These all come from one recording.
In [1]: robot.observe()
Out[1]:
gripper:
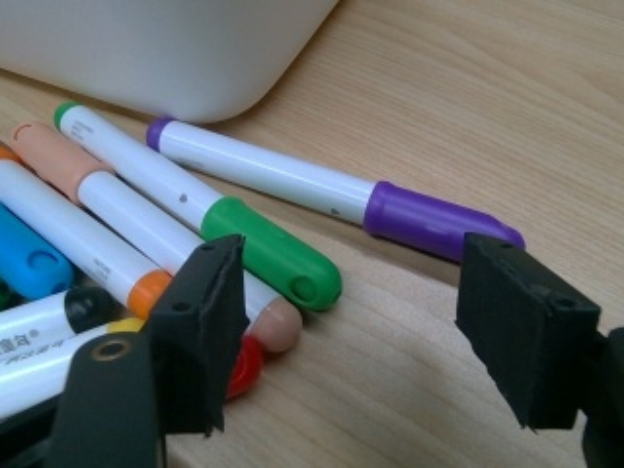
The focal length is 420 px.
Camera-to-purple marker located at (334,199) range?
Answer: about 13.6 cm
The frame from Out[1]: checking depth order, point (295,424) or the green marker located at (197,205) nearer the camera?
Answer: point (295,424)
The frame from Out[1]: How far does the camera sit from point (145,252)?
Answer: about 13.4 cm
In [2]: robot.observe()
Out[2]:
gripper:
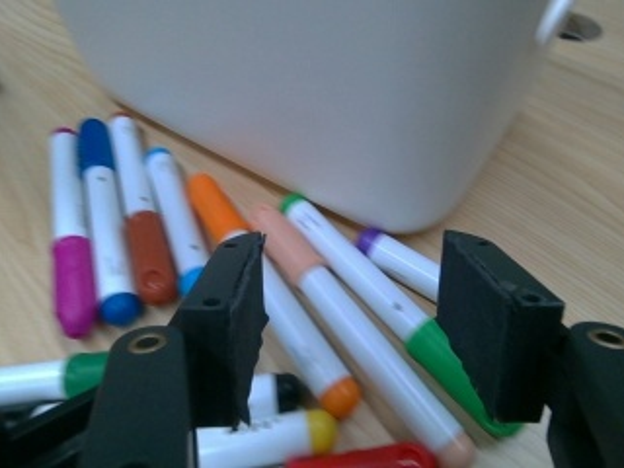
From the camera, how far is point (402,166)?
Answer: about 16.0 cm
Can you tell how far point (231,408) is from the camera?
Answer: about 7.4 cm
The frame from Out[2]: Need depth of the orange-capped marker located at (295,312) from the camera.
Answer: about 16.8 cm
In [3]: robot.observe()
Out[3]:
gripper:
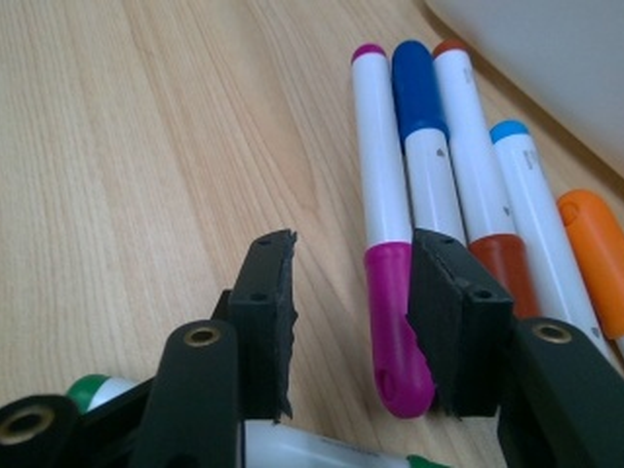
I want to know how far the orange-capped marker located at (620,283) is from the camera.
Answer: about 12.1 cm
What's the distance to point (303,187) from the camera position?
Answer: about 15.1 cm
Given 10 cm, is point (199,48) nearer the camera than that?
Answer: no
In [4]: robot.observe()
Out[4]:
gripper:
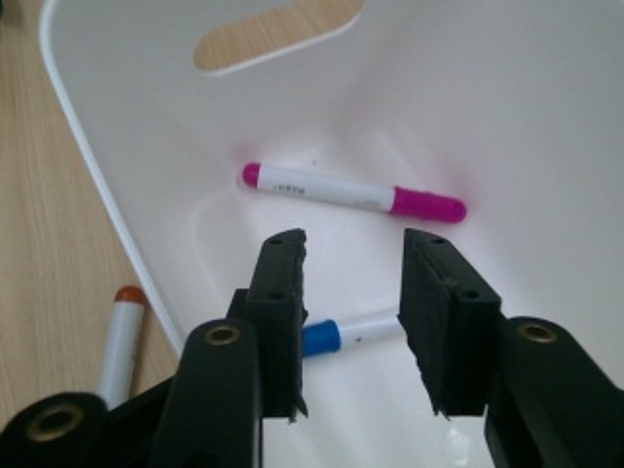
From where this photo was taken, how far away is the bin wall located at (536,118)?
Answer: about 19.7 cm
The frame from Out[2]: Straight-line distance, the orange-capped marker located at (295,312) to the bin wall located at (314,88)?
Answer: about 8.5 cm
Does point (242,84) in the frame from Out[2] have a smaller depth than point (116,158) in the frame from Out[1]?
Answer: no
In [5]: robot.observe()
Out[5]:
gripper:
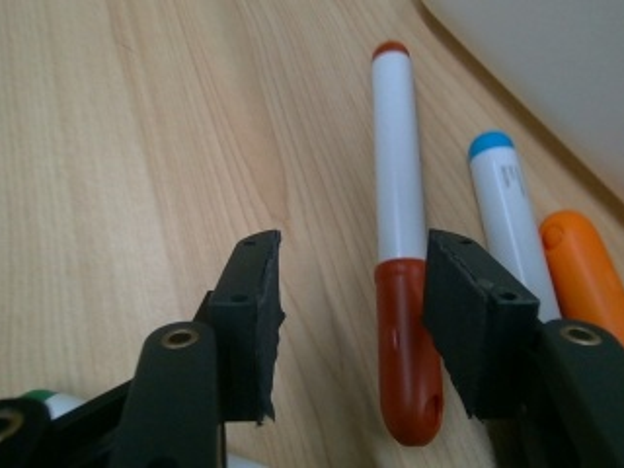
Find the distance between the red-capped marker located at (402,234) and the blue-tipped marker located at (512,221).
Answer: about 3.5 cm
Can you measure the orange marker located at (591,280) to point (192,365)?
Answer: about 10.9 cm
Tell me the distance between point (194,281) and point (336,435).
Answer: about 6.1 cm
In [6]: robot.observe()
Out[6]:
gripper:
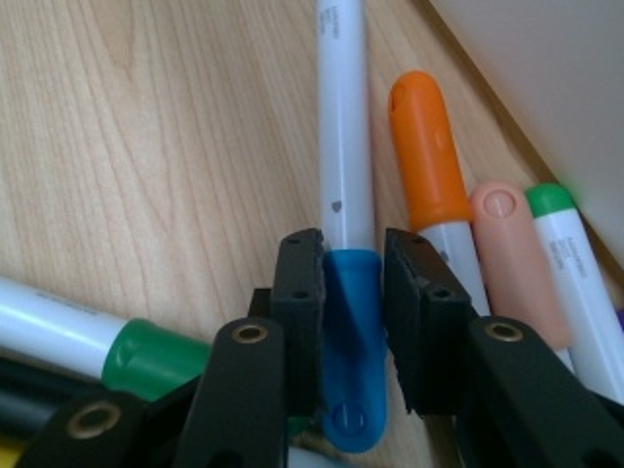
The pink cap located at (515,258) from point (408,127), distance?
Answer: about 4.6 cm
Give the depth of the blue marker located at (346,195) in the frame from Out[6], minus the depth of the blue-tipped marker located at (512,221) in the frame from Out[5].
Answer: -2.8 cm
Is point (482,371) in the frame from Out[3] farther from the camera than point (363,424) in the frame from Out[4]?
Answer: no
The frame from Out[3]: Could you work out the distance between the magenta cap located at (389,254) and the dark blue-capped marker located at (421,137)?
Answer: about 4.7 cm
